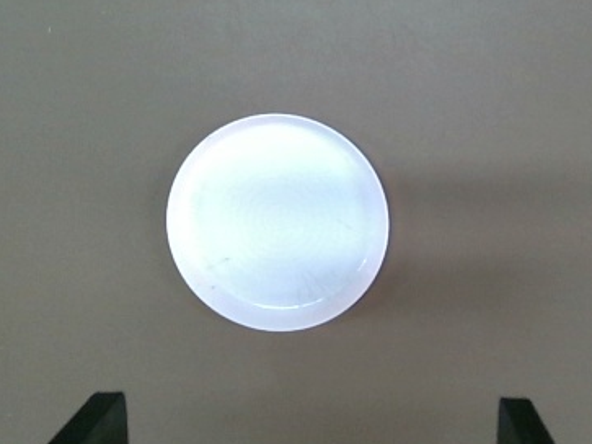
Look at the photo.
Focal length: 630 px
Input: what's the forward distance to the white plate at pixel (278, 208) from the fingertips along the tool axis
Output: The white plate at pixel (278, 208): 37.4 centimeters.
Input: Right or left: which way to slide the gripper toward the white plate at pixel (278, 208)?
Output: Left!
